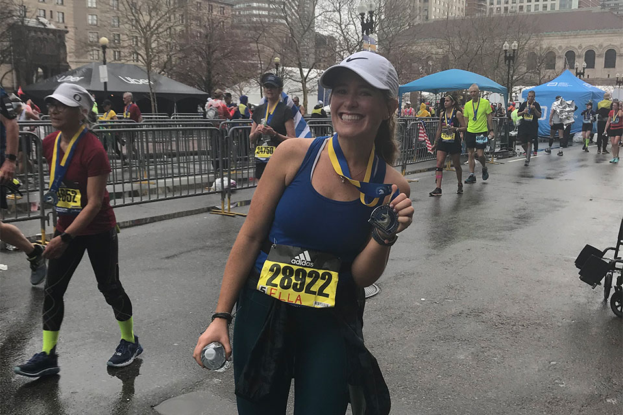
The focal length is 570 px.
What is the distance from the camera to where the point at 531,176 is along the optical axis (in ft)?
47.8

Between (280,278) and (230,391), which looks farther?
(230,391)

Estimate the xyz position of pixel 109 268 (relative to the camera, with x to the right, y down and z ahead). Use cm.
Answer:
(-138, 42, 389)

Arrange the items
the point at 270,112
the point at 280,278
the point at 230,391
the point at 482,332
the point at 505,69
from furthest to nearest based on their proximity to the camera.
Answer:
the point at 505,69 → the point at 270,112 → the point at 482,332 → the point at 230,391 → the point at 280,278

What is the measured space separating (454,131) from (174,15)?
28733 millimetres

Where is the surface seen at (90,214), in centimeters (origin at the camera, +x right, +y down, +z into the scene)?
(-143, 4, 369)

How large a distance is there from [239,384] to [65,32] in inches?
2373

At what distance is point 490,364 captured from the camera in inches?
162

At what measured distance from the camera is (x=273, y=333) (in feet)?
6.51

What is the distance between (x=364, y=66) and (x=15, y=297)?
4571 millimetres

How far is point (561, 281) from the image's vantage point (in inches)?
240

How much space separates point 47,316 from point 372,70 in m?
2.88

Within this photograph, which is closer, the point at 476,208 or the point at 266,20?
the point at 476,208

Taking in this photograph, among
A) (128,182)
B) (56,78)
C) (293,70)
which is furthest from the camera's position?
(293,70)

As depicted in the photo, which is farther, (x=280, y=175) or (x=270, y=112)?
(x=270, y=112)

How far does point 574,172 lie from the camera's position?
51.1 feet

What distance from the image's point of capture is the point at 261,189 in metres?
2.09

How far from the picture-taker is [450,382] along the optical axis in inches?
150

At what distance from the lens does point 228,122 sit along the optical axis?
16.1 m

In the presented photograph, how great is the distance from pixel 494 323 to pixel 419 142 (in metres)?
11.8

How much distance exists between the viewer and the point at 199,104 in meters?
33.6

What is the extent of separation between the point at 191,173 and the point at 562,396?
8.15 m

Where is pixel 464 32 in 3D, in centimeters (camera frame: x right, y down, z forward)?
(1362, -1551, 5056)
